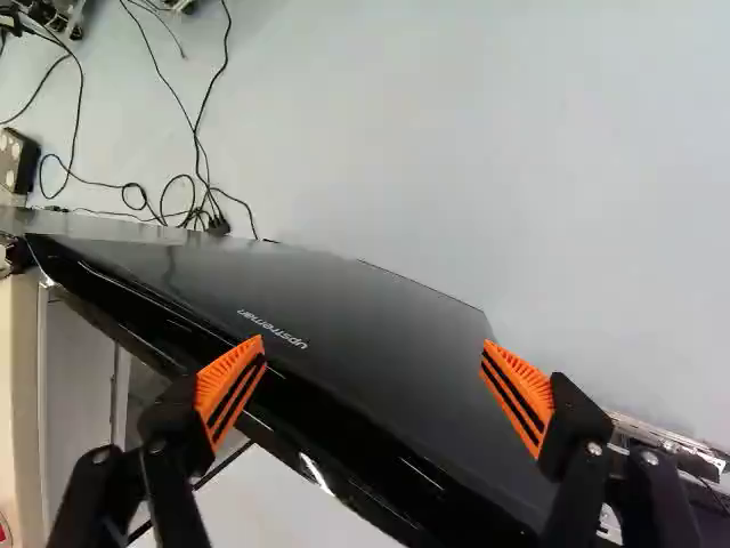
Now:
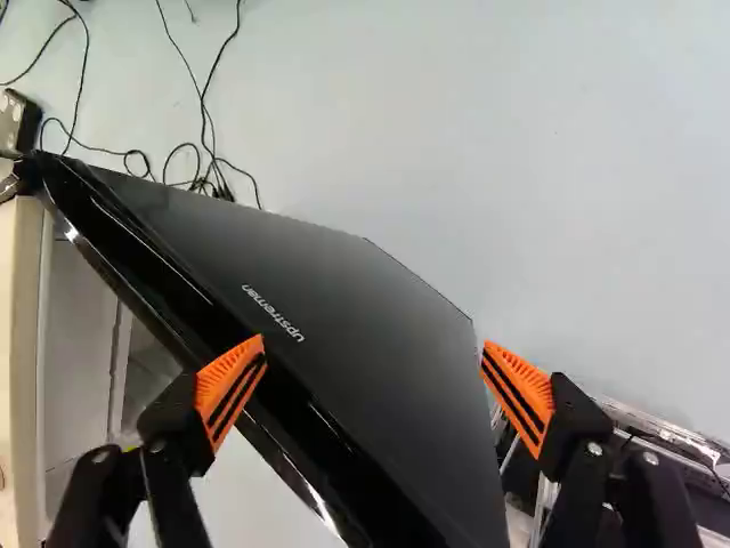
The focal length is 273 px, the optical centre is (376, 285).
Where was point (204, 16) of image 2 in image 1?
[193, 52]
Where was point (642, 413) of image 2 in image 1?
[645, 425]
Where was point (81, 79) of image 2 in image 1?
[77, 116]
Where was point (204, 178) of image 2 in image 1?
[200, 208]
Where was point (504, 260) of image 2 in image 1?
[497, 276]
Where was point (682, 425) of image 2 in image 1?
[687, 434]
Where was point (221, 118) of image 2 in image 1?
[215, 150]
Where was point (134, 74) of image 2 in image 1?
[128, 110]
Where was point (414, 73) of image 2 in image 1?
[398, 98]
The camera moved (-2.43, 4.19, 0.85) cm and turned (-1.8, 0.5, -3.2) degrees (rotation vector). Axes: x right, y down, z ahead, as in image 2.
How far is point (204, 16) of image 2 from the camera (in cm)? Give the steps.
Match in image 1: (193, 52)
Lens distortion: too large to triangulate
Estimated depth ≈ 112.2 cm
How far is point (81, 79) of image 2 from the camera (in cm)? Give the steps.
Match in image 1: (77, 116)
Lens distortion: too large to triangulate
Estimated depth ≈ 141.4 cm
